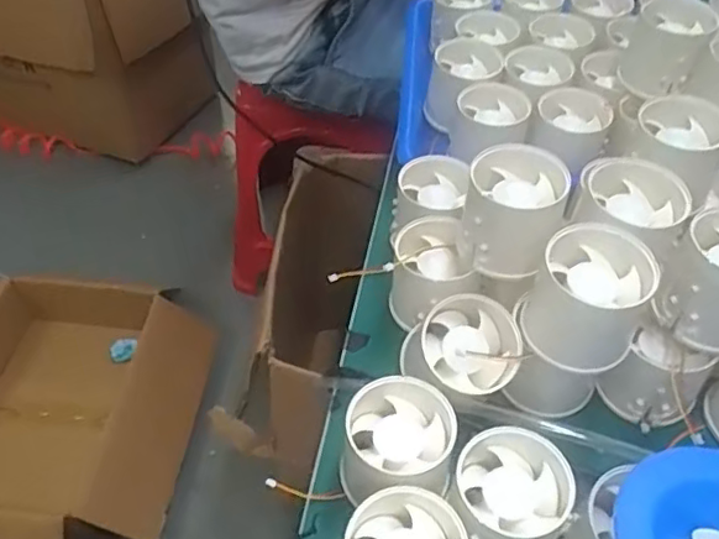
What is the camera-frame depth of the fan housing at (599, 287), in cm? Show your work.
Edges: (621, 228), (555, 362)
Actual size across the line of sight ≈ 7.3 cm
Size in the image = √((621 - 555)² + (362 - 228)²) = 149 px
Focal length ≈ 700 px
Distance = focal length × actual size / size in the image = 700 × 7.3 / 149 = 34.3 cm
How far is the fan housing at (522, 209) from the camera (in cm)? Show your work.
Edges: (516, 143), (516, 276)
Actual size across the line of sight ≈ 7.2 cm
Size in the image = 276 - 143 = 133 px
Distance = focal length × actual size / size in the image = 700 × 7.2 / 133 = 37.9 cm
